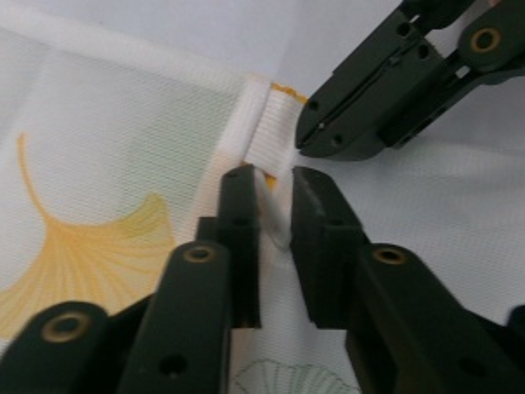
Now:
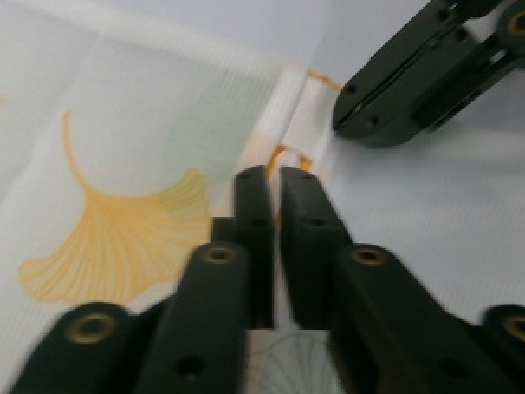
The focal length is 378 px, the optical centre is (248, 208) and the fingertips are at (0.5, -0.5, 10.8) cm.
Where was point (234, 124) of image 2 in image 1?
[195, 141]
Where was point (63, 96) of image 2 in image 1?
[15, 116]
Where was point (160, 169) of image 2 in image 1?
[120, 193]
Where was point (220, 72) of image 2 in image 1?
[180, 85]
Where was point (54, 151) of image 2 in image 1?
[9, 177]
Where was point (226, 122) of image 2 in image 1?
[186, 140]
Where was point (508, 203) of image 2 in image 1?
[478, 221]
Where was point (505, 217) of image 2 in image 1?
[472, 238]
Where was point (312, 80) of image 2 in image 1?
[276, 93]
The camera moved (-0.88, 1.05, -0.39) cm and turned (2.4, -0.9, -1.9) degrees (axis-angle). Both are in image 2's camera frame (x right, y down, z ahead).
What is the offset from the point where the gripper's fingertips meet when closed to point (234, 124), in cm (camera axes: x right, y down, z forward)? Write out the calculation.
Match in image 1: (195, 141)
Lens distortion: small
Corrected for the turn = (195, 141) rotated by (-2.4, 0.9, 1.9) degrees = (203, 156)
Shift in y = 156 − 124 = 32 px
Pixels from centre = 156 − 208 = -52 px
Depth = (focal length × move down − pixels from centre × move ahead) ÷ shift = (378 × 1.05 − (-52) × (-0.39)) ÷ 32 = (396.9 − 20.28) ÷ 32 = 376.62 ÷ 32 = 11.8 cm
Right of the camera = (x − centre x) × depth ÷ focal length = (234 − 248) × 11.8 ÷ 378 = -0.4 cm
Down from the camera = (y − centre y) × depth ÷ focal length = (124 − 208) × 11.8 ÷ 378 = -2.6 cm
Offset = (right, down, depth) − fingertips = (-0.4, -2.6, 11.8) − (0.5, -0.5, 10.8) = (-0.9, -2.1, 1.0) cm
Between the fingers? no
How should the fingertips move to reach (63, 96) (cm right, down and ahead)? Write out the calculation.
Match in image 1: (15, 116)
Lens distortion: small
Corrected for the turn = (15, 116) rotated by (-2.4, 0.9, 1.9) degrees = (28, 126)
Shift in x = 28 − 63 = -35 px
Pixels from centre = 28 − 248 = -220 px
Depth = (focal length × move right − pixels from centre × move ahead) ÷ shift = (378 × (-0.88) − (-220) × (-0.39)) ÷ (-35) = (-332.64 − 85.8) ÷ (-35) = -418.44 ÷ (-35) = 12.0 cm
Right of the camera = (x − centre x) × depth ÷ focal length = (63 − 248) × 12.0 ÷ 378 = -5.9 cm
Down from the camera = (y − centre y) × depth ÷ focal length = (96 − 208) × 12.0 ÷ 378 = -3.6 cm
Offset = (right, down, depth) − fingertips = (-5.9, -3.6, 12.0) − (0.5, -0.5, 10.8) = (-6.4, -3.1, 1.2) cm
Between the fingers? no
